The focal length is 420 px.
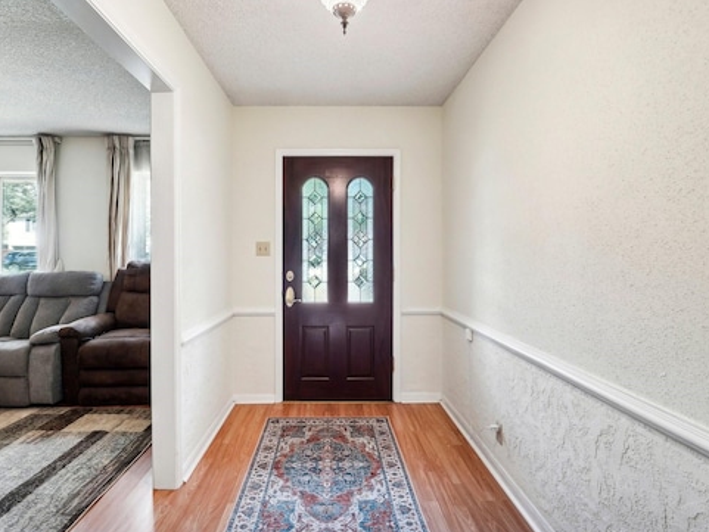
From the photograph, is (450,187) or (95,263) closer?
(450,187)

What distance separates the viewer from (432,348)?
3692 millimetres

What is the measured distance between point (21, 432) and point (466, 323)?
326cm

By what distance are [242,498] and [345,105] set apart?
2966 millimetres

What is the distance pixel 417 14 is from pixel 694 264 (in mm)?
1804

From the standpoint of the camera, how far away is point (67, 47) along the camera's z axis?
260cm

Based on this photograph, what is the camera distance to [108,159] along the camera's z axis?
4.43m

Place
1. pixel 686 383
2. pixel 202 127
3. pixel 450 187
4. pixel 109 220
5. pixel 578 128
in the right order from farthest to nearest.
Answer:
pixel 109 220 → pixel 450 187 → pixel 202 127 → pixel 578 128 → pixel 686 383

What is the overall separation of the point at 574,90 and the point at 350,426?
8.35ft

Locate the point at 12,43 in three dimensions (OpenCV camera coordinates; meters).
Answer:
(-2.16, -1.40, 2.52)

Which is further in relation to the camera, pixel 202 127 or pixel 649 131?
pixel 202 127

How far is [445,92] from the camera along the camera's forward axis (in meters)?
3.29

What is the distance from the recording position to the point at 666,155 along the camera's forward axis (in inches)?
47.7

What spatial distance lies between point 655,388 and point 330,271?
2.62 meters

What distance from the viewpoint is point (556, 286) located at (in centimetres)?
182

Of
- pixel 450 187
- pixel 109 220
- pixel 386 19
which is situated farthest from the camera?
pixel 109 220

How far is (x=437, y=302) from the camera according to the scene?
3.68 metres

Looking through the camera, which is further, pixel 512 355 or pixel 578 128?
pixel 512 355

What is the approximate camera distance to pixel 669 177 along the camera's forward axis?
1.20 meters

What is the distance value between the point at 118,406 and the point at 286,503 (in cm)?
211

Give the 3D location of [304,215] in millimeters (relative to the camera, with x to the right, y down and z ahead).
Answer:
(-442, -440, 3625)

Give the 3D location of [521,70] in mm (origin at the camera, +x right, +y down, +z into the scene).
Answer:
(838, -993, 2123)

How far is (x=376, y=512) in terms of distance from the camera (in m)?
2.11
